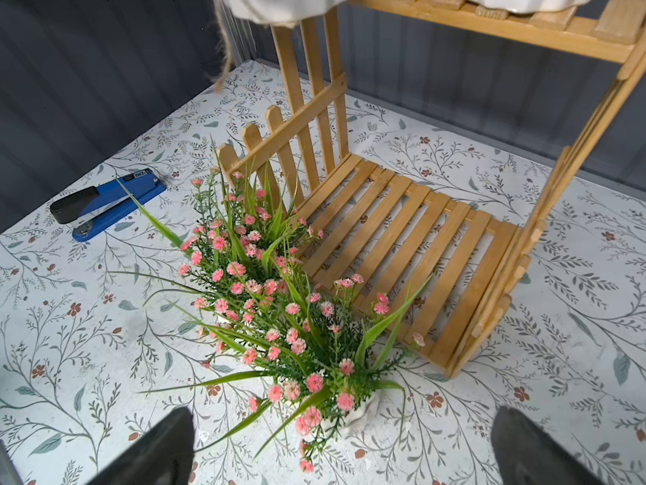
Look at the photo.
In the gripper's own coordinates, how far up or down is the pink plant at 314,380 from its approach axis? down by 0.074 m
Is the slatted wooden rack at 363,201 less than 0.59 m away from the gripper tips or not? yes
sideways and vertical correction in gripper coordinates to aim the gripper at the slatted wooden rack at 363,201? right by 0.015 m, down by 0.055 m
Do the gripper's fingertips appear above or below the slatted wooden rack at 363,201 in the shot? below
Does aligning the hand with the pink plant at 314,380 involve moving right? no
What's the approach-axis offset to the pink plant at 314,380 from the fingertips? 0.085 m
